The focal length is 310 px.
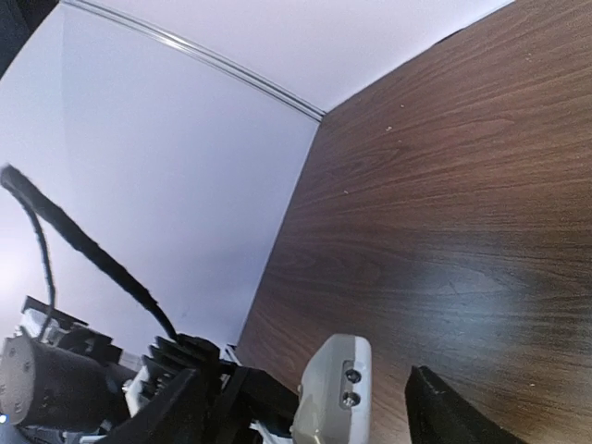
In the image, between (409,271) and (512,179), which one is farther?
(409,271)

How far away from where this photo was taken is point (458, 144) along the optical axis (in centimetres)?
36.0

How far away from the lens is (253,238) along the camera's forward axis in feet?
2.762

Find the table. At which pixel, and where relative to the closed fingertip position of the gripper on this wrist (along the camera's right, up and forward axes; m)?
(481, 186), offset (0.196, 0.092, 0.211)

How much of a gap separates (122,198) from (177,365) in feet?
2.407

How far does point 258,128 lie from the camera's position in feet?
2.861

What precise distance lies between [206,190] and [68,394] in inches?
27.93

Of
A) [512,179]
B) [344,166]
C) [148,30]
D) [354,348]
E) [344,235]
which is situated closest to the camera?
[354,348]

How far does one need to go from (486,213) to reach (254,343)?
542 millimetres

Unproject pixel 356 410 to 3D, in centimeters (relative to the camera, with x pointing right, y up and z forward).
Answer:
(1.6, -5.4, 7.7)

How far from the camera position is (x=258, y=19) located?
0.649 meters

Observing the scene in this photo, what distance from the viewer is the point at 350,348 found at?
94mm

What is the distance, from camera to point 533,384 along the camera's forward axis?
0.563 feet

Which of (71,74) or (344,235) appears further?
(71,74)

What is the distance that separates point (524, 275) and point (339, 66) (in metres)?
0.670

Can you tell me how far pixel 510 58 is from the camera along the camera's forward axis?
12.35 inches

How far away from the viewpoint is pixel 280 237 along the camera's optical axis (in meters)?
0.777

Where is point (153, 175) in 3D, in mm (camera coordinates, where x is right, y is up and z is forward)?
(-378, 116, 742)
